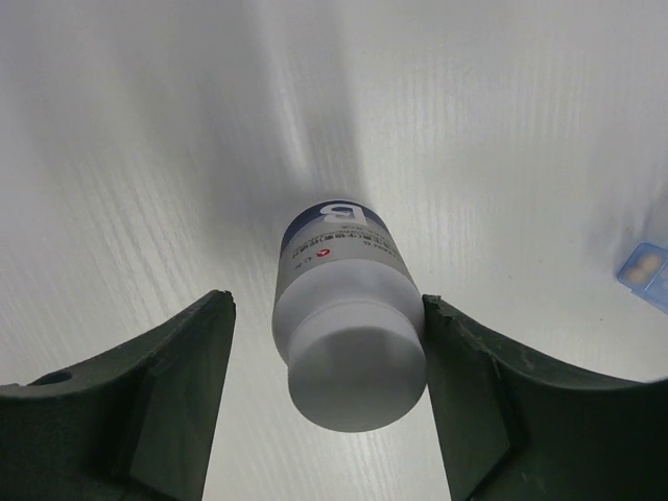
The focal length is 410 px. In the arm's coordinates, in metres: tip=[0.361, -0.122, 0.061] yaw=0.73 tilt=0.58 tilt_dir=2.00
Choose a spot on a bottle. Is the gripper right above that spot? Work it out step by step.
Bottle: at (349, 310)
Going straight down, the gripper lands at: (325, 302)
Error right in the picture ~ -0.001 m
Error up in the picture ~ 0.017 m
Picture right, in the arm's axes = (cos(yaw), sin(yaw)) = (cos(0.73), sin(0.73)) = (0.745, 0.667)
Picture up, in the arm's axes = (-sin(yaw), cos(yaw)) = (-0.667, 0.745)
Move = error right * picture right + error up * picture up = -0.001 * (0.745, 0.667) + 0.017 * (-0.667, 0.745) = (-0.012, 0.012) m
New position = tip + move = (0.361, -0.122) + (-0.012, 0.012) = (0.349, -0.110) m
Distance to move = sqrt((-0.012)**2 + 0.012**2) = 0.017 m
Lined up (within 0.02 m)? 0.017 < 0.02, so yes
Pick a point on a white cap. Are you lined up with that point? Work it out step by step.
White cap: at (356, 355)
Going straight down, the gripper lands at: (325, 302)
Error right in the picture ~ 0.000 m
Error up in the picture ~ 0.006 m (as if seen from straight overhead; perspective puts the point's pixel below the landing spot)
Picture right, in the arm's axes = (cos(yaw), sin(yaw)) = (cos(0.73), sin(0.73)) = (0.745, 0.667)
Picture up, in the arm's axes = (-sin(yaw), cos(yaw)) = (-0.667, 0.745)
Move = error right * picture right + error up * picture up = 0.000 * (0.745, 0.667) + 0.006 * (-0.667, 0.745) = (-0.004, 0.004) m
New position = tip + move = (0.361, -0.122) + (-0.004, 0.004) = (0.357, -0.118) m
Distance to move = sqrt((-0.004)**2 + 0.004**2) = 0.006 m
Lined up (within 0.02 m)? 0.006 < 0.02, so yes
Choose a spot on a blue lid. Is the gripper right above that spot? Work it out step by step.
Blue lid: at (643, 273)
Going straight down, the gripper lands at: (325, 302)
Error right in the picture ~ 0.181 m
Error up in the picture ~ -0.016 m (as if seen from straight overhead; perspective puts the point's pixel above the landing spot)
Picture right, in the arm's axes = (cos(yaw), sin(yaw)) = (cos(0.73), sin(0.73)) = (0.745, 0.667)
Picture up, in the arm's axes = (-sin(yaw), cos(yaw)) = (-0.667, 0.745)
Move = error right * picture right + error up * picture up = 0.181 * (0.745, 0.667) + (-0.016) * (-0.667, 0.745) = (0.146, 0.109) m
New position = tip + move = (0.361, -0.122) + (0.146, 0.109) = (0.507, -0.013) m
Distance to move = sqrt(0.146**2 + 0.109**2) = 0.182 m
Lined up (within 0.02 m)? 0.182 >= 0.02, so no
